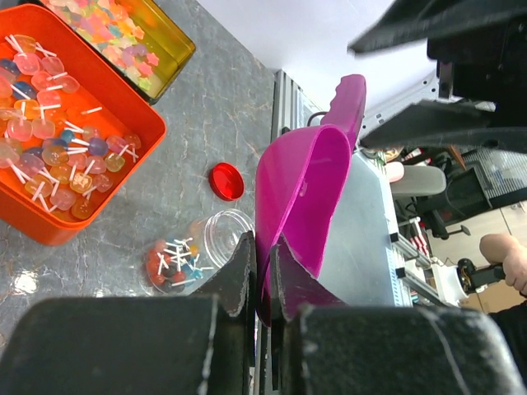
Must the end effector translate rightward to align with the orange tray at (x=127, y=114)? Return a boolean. False
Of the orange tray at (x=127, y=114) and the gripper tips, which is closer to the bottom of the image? The gripper tips
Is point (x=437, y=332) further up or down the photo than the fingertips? Down
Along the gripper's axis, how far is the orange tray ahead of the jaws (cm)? Approximately 26.0 cm
